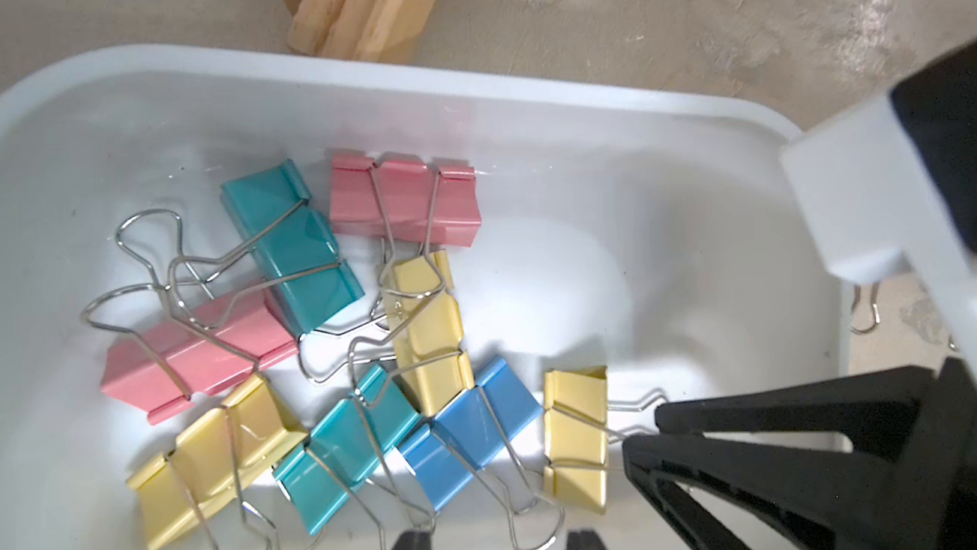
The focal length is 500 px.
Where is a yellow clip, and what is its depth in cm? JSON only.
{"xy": [268, 428], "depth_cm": 16.4}
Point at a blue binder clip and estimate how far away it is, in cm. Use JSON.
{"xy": [458, 443], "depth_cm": 18.1}
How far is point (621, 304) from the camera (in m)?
0.21
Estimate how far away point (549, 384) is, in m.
0.20
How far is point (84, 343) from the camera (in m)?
0.15
